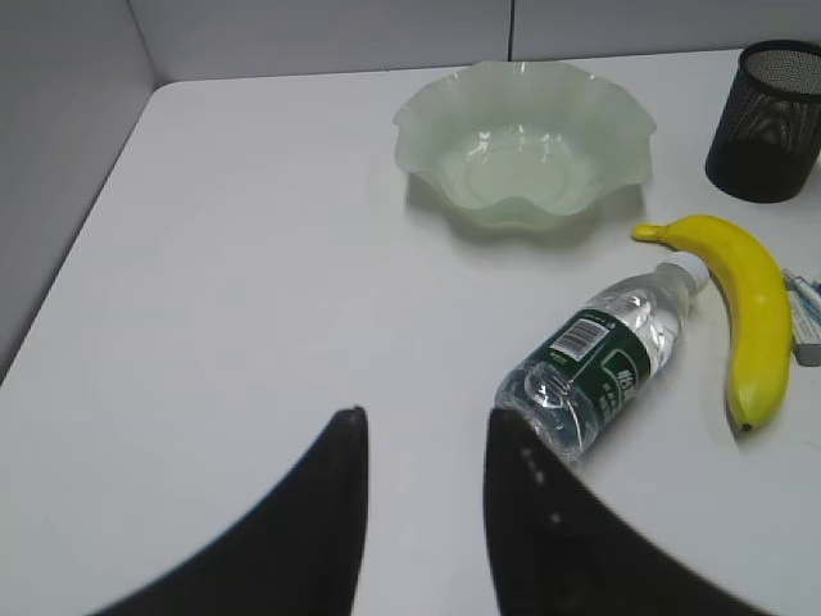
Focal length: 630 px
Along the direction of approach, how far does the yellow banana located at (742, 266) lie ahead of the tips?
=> About 30.7 centimetres.
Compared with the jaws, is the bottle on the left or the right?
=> Right.
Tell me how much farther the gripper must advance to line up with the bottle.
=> About 20.5 centimetres.
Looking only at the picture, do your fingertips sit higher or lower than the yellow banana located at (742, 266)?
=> Lower.
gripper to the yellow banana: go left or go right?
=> Right.
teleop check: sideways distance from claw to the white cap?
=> Right by 19.2 centimetres.
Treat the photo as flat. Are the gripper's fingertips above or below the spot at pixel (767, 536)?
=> Above.
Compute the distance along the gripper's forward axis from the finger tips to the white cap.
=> About 32.8 centimetres.
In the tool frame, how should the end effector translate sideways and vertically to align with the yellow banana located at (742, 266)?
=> Right by 21.9 centimetres / down by 6.8 centimetres.
